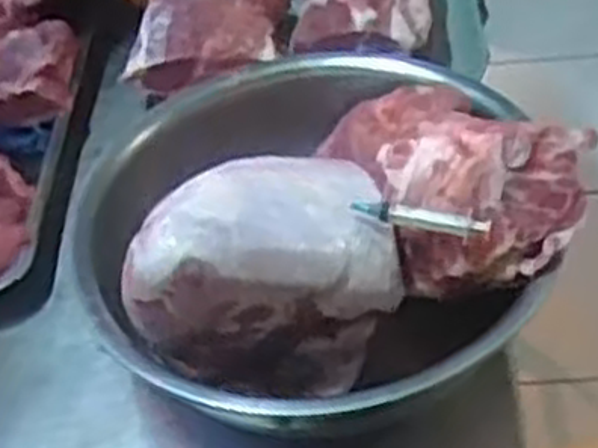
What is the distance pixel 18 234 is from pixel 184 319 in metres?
0.314

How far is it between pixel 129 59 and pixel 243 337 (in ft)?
1.475

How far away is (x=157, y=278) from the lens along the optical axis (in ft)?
2.327

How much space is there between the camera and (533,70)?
7.013 feet

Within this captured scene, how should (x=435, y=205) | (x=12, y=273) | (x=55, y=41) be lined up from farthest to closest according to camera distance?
(x=55, y=41), (x=12, y=273), (x=435, y=205)

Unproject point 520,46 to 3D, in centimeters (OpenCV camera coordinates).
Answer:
(43.2, -34.8, 216.1)

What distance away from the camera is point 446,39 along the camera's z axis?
3.684ft

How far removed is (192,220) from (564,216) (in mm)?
253

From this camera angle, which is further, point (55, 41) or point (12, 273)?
point (55, 41)

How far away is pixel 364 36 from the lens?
3.442 feet

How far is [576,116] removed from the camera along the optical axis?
2.060m

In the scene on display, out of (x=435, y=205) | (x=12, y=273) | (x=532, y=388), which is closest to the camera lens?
(x=435, y=205)

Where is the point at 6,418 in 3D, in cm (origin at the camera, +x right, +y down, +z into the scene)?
(-23.5, 15.7, 88.8)

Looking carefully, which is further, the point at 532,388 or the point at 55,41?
the point at 532,388

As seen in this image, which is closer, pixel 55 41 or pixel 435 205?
pixel 435 205

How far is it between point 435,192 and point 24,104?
1.617 feet

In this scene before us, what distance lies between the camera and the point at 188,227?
713 mm

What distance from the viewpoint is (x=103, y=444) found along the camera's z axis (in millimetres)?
864

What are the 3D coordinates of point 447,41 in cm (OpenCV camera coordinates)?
(15.1, -18.6, 112.5)

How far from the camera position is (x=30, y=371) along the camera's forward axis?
3.026 feet

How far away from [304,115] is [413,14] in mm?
197

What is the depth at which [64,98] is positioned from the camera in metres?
1.081

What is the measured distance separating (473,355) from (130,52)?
542 mm
